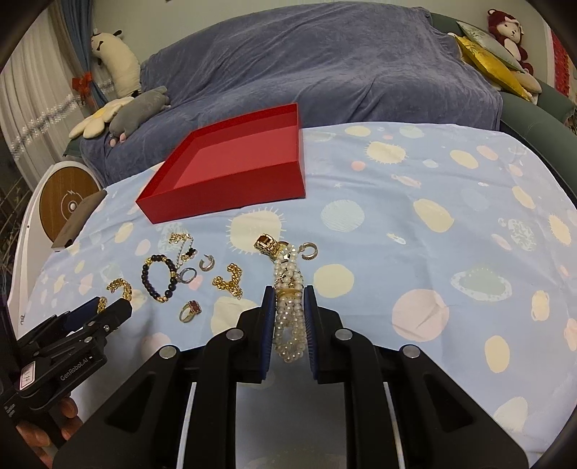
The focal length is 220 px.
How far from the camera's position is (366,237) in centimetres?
20.6

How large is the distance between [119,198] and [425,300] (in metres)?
0.58

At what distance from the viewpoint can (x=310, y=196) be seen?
261 mm

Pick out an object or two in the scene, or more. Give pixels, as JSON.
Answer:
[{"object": "pearl bracelet", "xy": [288, 310]}]

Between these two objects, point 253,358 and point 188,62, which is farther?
point 188,62

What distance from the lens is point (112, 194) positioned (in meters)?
0.44

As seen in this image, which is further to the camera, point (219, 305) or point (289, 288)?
point (219, 305)

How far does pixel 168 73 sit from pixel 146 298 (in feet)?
5.25

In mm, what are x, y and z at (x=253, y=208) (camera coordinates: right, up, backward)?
(-42, 32, -266)

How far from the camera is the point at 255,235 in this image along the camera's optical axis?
0.774 feet

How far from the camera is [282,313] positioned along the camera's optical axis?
0.12m

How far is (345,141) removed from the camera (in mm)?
336

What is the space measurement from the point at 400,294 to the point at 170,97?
161.2 cm

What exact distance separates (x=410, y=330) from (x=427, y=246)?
0.08 meters

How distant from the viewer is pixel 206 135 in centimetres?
42.8

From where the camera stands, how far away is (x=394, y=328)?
0.470ft

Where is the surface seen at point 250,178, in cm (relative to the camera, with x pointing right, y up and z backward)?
(-4.3, 6.2, -24.0)

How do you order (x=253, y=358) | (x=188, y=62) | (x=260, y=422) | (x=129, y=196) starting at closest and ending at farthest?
(x=253, y=358) → (x=260, y=422) → (x=129, y=196) → (x=188, y=62)
